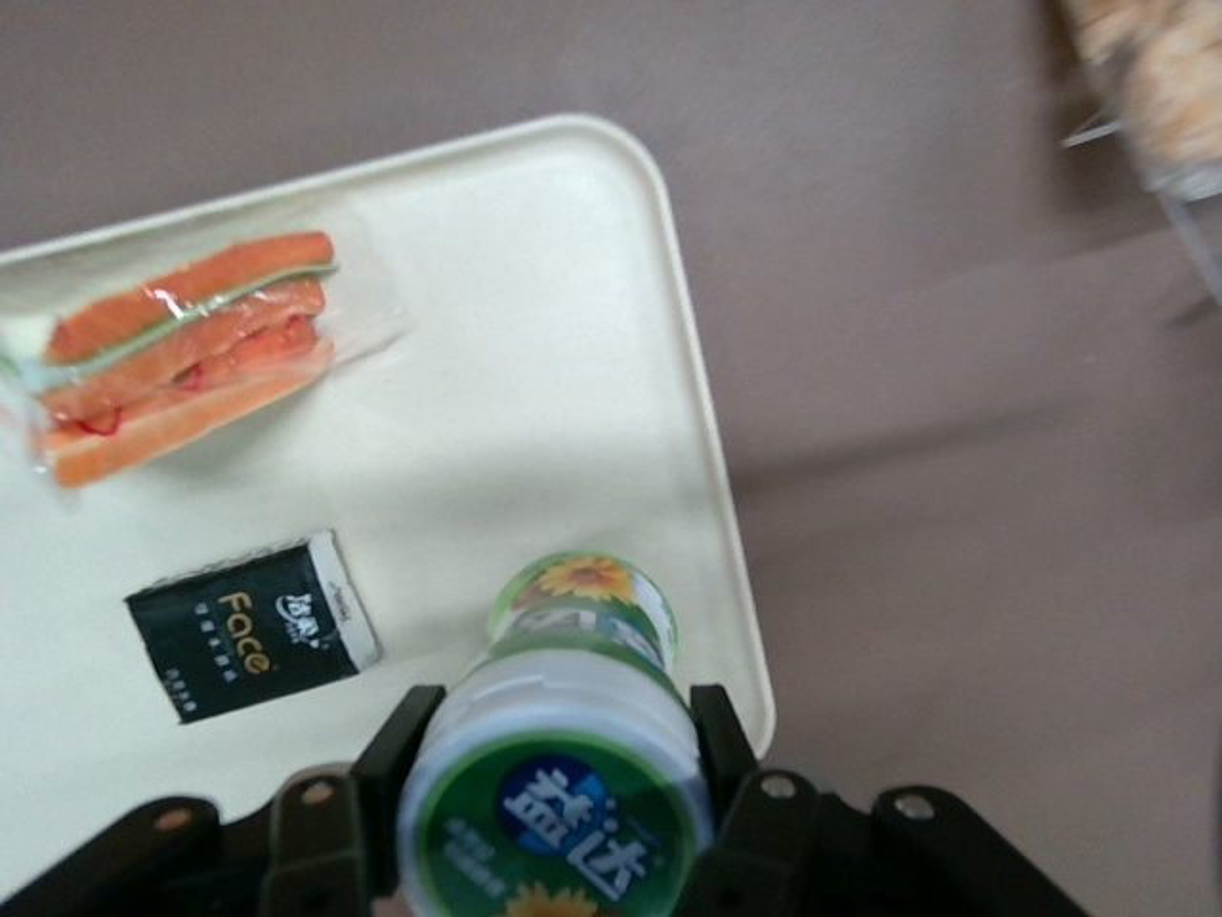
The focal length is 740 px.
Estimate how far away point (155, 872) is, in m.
0.090
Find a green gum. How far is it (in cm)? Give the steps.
Position in the image: (556, 757)
Edges: (424, 734), (695, 734)
Apparent size = 695 − 424 = 271 px
Actual size ≈ 4.4 cm
Depth = focal length × actual size ÷ apparent size = 740 × 4.4 ÷ 271 = 12.0 cm
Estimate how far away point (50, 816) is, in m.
0.313
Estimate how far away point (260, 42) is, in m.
0.258
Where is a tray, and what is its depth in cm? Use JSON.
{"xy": [545, 371], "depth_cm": 28.0}
